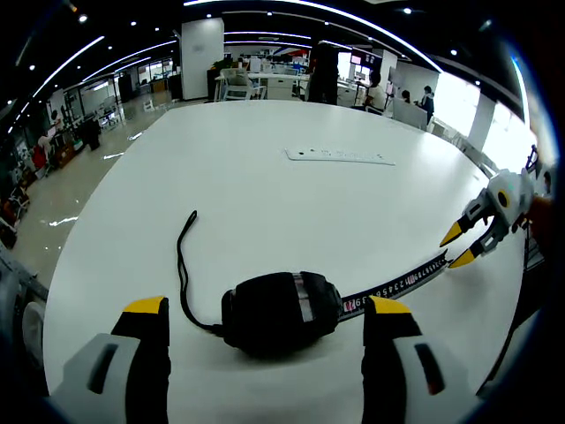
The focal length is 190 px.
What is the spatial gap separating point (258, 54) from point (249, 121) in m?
5.421

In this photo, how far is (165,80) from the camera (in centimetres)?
367.5

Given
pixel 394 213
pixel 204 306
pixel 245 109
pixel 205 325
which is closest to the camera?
pixel 205 325

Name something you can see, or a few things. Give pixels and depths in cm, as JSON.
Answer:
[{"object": "black tape measure case", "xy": [281, 311], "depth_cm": 9.4}, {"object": "white power strip", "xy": [340, 156], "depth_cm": 39.2}]

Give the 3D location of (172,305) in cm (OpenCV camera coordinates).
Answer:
(-10.3, 9.3, 15.5)

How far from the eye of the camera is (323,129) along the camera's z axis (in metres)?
0.518

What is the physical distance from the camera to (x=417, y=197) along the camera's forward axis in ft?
1.033

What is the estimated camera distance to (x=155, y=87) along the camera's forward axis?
3.726 m

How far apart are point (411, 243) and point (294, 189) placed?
0.691ft

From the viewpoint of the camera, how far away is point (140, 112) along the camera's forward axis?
11.479 ft

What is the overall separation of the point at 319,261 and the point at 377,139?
1.783ft

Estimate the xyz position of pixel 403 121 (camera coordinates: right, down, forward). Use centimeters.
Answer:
(92.6, -65.7, 96.1)

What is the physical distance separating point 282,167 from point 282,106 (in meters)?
0.512

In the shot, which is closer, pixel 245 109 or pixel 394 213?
pixel 394 213

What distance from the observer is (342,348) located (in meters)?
0.135

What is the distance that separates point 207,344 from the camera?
0.436 feet

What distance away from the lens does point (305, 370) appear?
12.2 cm

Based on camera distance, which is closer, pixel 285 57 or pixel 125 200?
pixel 125 200
